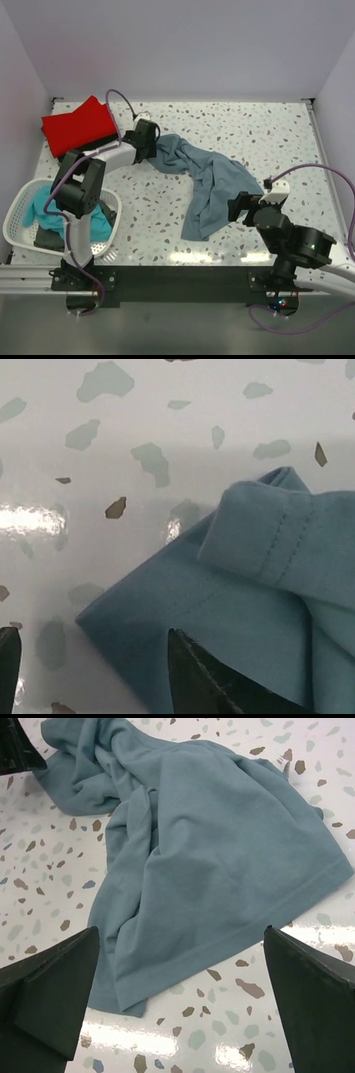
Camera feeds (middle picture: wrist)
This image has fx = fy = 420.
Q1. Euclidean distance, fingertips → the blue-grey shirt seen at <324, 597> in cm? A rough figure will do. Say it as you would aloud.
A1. eight centimetres

